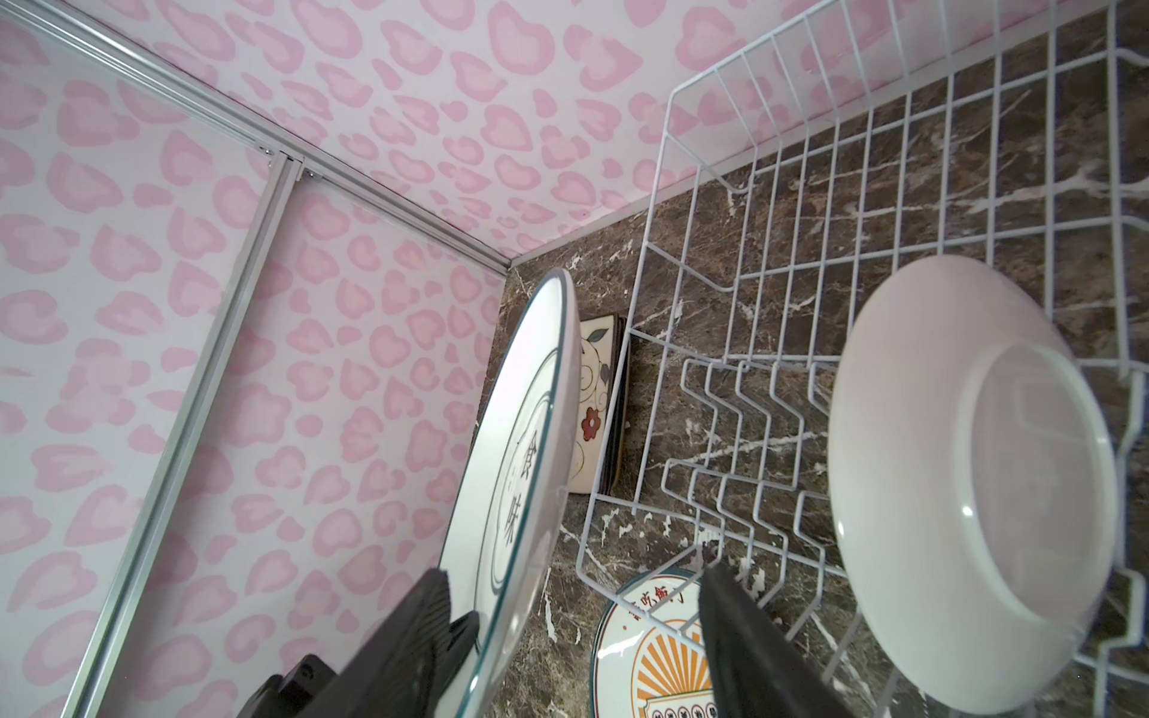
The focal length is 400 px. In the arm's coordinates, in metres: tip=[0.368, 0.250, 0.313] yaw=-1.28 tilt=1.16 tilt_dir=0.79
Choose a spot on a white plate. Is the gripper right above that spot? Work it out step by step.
White plate: at (975, 477)
Where the gripper would land: (887, 578)
Error right in the image: about 0.072 m
Error up in the image: about 0.034 m
Image right, in the arm's axes = (cos(yaw), sin(yaw)) = (cos(-1.28), sin(-1.28)) = (0.287, -0.958)
Image up, in the arm's axes = (-sin(yaw), cos(yaw)) = (0.958, 0.287)
Move = error right * image right + error up * image up = 0.072 * (0.287, -0.958) + 0.034 * (0.958, 0.287) = (0.053, -0.059) m
Target = tip + move = (0.368, 0.250) + (0.053, -0.059) = (0.421, 0.191) m
Distance to move = sqrt(0.053^2 + (-0.059)^2) = 0.079 m
Lined up (within 0.02 m)? 0.079 >= 0.02, so no
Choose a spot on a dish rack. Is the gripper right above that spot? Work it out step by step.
Dish rack: at (823, 198)
Where the gripper would land: (887, 578)
Error right in the image: about 0.044 m, after correcting for the viewing angle (in raw pixels, the point is left of the landing spot)
Error up in the image: about 0.304 m
Image right, in the arm's axes = (cos(yaw), sin(yaw)) = (cos(-1.28), sin(-1.28)) = (0.287, -0.958)
Image up, in the arm's axes = (-sin(yaw), cos(yaw)) = (0.958, 0.287)
Move = error right * image right + error up * image up = 0.044 * (0.287, -0.958) + 0.304 * (0.958, 0.287) = (0.304, 0.045) m
Target = tip + move = (0.368, 0.250) + (0.304, 0.045) = (0.672, 0.295) m
Distance to move = sqrt(0.304^2 + 0.045^2) = 0.307 m
Lined up (within 0.02 m)? 0.307 >= 0.02, so no
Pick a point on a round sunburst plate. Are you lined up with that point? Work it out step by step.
Round sunburst plate: at (648, 671)
Where the gripper would land: (887, 578)
Error right in the image: about -0.203 m
Error up in the image: about -0.070 m
Image right, in the arm's axes = (cos(yaw), sin(yaw)) = (cos(-1.28), sin(-1.28)) = (0.287, -0.958)
Image up, in the arm's axes = (-sin(yaw), cos(yaw)) = (0.958, 0.287)
Move = error right * image right + error up * image up = -0.203 * (0.287, -0.958) + (-0.070) * (0.958, 0.287) = (-0.125, 0.174) m
Target = tip + move = (0.368, 0.250) + (-0.125, 0.174) = (0.243, 0.424) m
Distance to move = sqrt((-0.125)^2 + 0.174^2) = 0.214 m
Lined up (within 0.02 m)? 0.214 >= 0.02, so no
